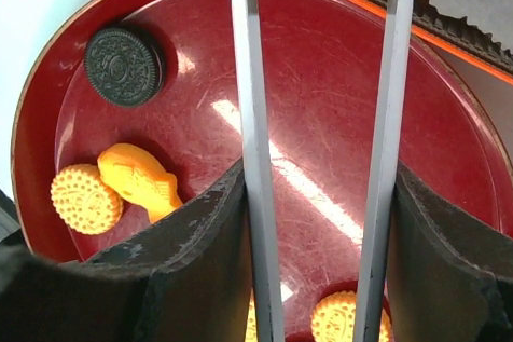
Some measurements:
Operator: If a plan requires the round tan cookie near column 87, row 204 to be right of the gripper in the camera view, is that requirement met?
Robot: no
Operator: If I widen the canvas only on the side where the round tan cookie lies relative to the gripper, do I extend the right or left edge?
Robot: left
